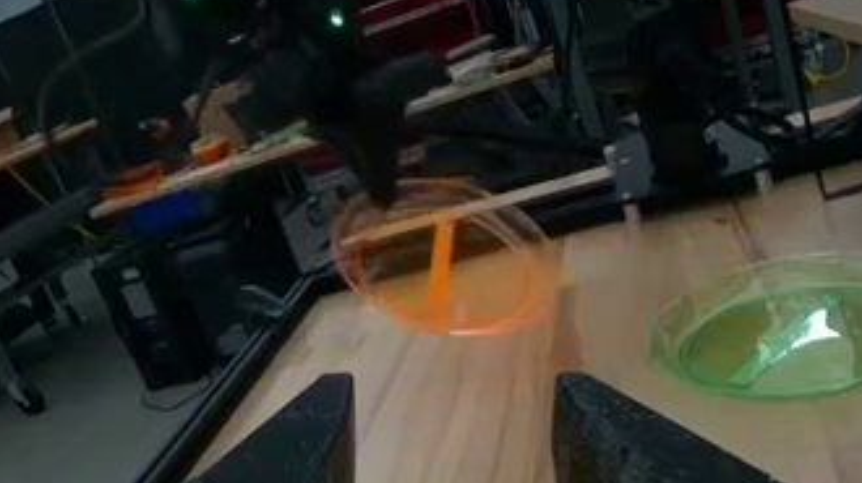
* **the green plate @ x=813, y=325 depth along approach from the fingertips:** 34.4 cm.
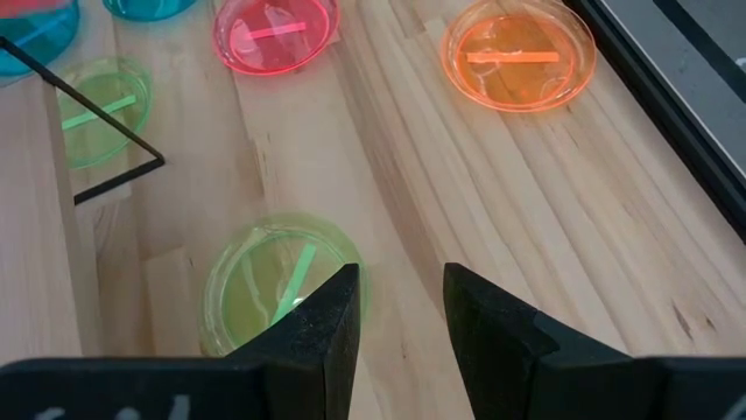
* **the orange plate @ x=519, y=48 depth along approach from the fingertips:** 36.1 cm.
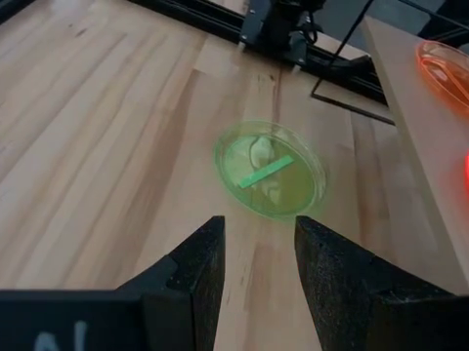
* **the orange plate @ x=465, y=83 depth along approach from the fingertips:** 32.4 cm.
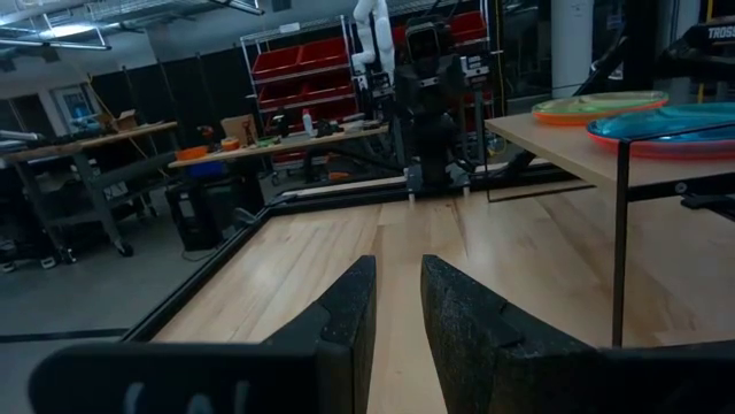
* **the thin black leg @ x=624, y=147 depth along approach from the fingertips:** 15.6 cm.
